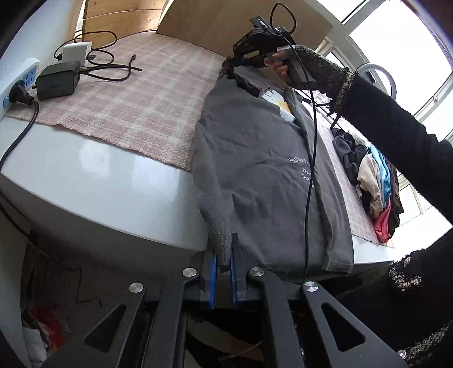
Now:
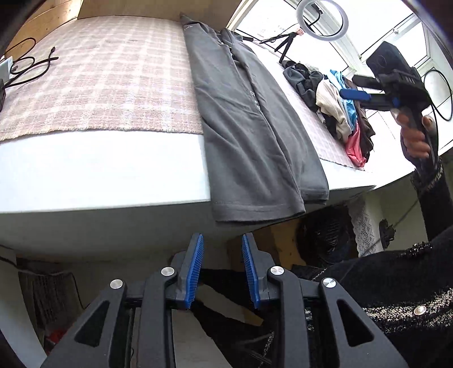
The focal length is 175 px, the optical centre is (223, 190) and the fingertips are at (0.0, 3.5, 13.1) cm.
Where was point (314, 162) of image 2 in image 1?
[347, 238]
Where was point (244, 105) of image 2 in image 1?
[297, 176]
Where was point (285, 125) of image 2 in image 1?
[330, 201]
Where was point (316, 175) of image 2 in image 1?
[347, 250]
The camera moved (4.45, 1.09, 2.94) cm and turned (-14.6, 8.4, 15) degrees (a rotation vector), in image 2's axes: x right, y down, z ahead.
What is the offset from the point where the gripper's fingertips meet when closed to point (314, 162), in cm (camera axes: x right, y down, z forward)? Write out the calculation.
In image 1: (347, 238)
Lens distortion: too large to triangulate
Depth ≈ 29.7 cm
Right of the camera ≈ 17.5 cm
Down from the camera ≈ -5.2 cm
From the fingertips = (right, down, depth) − fingertips = (17.5, -5.2, 29.7) − (0.0, 3.5, 13.1) = (17.5, -8.7, 16.6) cm
Is that point where the fingertips would close? no
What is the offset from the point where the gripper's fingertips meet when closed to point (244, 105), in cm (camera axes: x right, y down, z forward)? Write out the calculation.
In image 1: (297, 176)
Lens distortion: too large to triangulate
Depth ≈ 24.6 cm
Right of the camera ≈ 3.3 cm
Down from the camera ≈ -13.1 cm
From the fingertips = (right, down, depth) − fingertips = (3.3, -13.1, 24.6) − (0.0, 3.5, 13.1) = (3.3, -16.6, 11.5) cm
Is that point where the fingertips would close? no
